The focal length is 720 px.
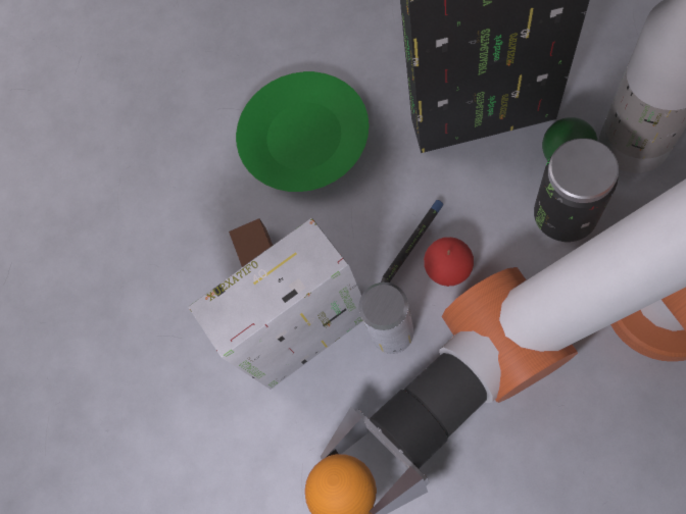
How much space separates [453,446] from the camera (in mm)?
836

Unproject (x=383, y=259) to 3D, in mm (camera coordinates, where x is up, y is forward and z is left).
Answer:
(-3, 922, -52)

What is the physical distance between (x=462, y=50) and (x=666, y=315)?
358 mm

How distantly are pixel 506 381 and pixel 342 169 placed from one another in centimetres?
35.5

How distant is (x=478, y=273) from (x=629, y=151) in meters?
0.233

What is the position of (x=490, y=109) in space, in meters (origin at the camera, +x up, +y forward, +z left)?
(0.183, 0.891, -0.183)

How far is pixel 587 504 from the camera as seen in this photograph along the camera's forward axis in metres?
0.796

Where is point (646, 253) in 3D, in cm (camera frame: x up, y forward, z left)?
(0.3, 62.4, -26.3)

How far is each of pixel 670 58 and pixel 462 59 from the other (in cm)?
20.5

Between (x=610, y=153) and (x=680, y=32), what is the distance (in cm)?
14.6

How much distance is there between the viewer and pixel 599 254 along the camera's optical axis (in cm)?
66.7

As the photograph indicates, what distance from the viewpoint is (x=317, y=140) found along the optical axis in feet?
3.236

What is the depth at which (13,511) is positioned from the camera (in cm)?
88.2

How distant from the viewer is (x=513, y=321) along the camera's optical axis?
2.489ft

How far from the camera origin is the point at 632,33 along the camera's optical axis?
97.8 cm

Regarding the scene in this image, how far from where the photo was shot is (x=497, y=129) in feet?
3.091

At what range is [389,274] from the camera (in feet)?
2.958

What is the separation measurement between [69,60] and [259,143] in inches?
13.70
